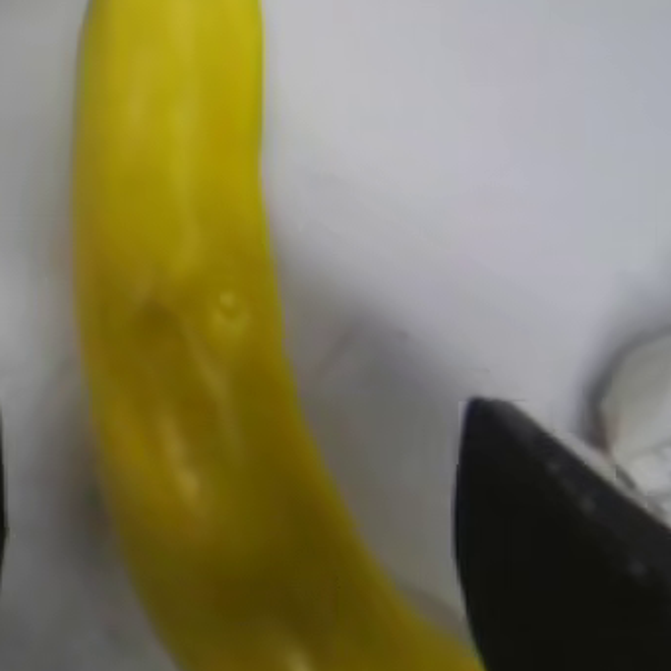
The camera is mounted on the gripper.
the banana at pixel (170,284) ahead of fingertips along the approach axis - 3.4 centimetres.
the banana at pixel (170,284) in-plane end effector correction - Left 0.9 centimetres and up 1.2 centimetres.
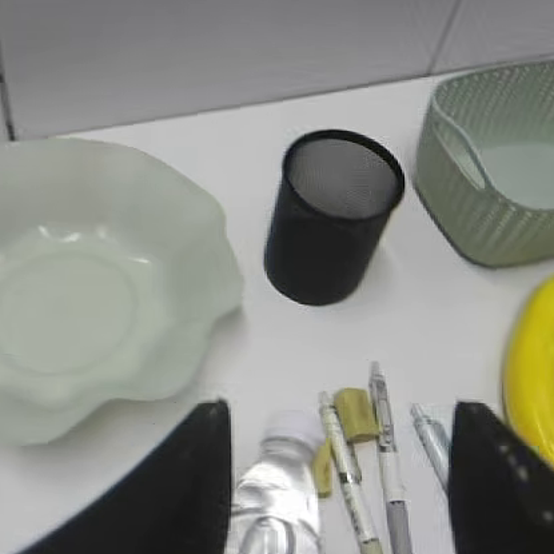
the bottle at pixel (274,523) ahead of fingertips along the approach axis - 16.3 centimetres.
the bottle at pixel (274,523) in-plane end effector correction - Left 3.0 centimetres and down 16.0 centimetres.
